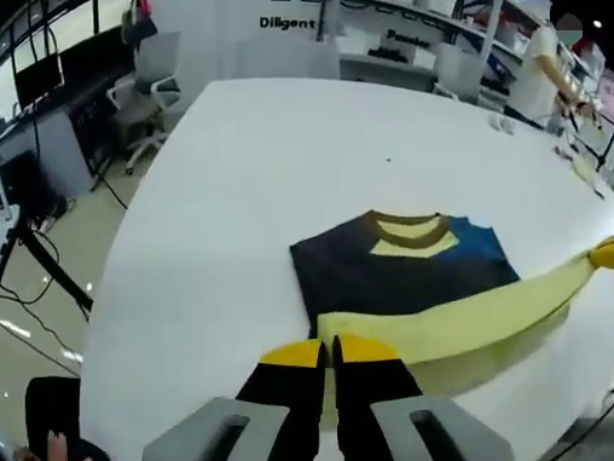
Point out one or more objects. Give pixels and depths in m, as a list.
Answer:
- white bench [245, 174]: 0.424 m

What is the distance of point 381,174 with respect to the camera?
449 mm

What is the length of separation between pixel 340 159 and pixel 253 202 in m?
0.198

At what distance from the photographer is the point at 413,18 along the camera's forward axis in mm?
1836

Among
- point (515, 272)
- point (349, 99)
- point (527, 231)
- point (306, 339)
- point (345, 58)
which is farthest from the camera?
point (345, 58)

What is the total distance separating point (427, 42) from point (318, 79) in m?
2.208

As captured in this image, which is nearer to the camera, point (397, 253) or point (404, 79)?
point (397, 253)

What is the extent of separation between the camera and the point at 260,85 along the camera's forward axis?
2.563 feet

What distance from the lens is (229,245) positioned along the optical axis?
32.4 centimetres

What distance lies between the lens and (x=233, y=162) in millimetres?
447

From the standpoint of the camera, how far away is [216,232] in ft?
1.099

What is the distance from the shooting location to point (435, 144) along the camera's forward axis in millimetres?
570

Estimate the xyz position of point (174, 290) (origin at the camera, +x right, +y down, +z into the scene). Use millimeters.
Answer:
(-159, 73, 272)

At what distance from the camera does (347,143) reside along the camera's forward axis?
1.710ft

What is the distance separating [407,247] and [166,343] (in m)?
0.325

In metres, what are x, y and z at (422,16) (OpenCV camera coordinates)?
(1.186, -2.281, 1.799)

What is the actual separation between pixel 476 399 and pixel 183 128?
744 millimetres

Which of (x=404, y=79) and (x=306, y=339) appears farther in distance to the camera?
(x=404, y=79)
